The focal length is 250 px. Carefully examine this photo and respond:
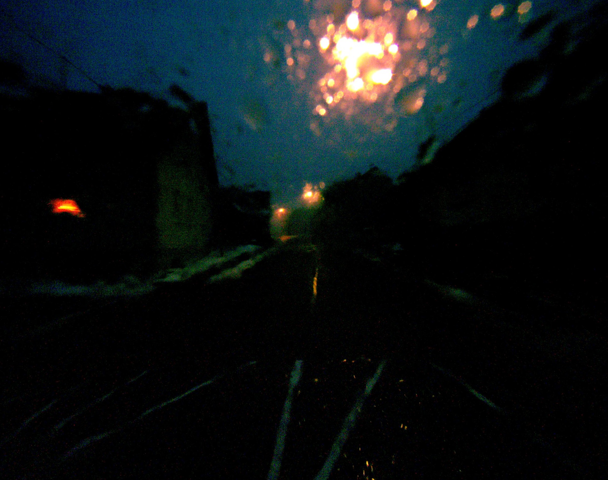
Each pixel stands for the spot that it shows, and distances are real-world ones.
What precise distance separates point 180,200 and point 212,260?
388 cm

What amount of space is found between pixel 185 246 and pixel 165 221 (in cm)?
283

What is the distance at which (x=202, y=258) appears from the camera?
1490 cm

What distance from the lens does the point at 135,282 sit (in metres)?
8.21

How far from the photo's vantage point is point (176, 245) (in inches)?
434

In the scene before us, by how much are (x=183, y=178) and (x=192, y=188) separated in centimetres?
160

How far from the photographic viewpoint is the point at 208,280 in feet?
30.1

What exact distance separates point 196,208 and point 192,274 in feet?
19.6

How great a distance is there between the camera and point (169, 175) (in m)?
9.96

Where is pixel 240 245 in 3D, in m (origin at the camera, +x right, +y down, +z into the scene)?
(-5.28, 0.45, 20.74)

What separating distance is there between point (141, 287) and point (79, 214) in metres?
3.42

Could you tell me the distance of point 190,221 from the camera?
13619 millimetres

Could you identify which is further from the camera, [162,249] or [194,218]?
[194,218]

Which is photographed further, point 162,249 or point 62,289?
point 162,249

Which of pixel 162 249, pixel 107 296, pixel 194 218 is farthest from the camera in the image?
pixel 194 218

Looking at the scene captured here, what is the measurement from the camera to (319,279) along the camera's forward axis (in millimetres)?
8667

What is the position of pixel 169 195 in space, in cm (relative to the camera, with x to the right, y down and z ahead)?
(-546, -178, 1011)

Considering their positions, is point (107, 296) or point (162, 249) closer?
point (107, 296)

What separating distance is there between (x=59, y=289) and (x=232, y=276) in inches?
181

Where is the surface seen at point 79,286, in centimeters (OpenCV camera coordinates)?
(-711, 146, 795)

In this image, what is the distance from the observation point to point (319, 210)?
2017 inches

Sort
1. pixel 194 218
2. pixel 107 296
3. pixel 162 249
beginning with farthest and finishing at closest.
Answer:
pixel 194 218 → pixel 162 249 → pixel 107 296

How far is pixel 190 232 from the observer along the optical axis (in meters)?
13.3
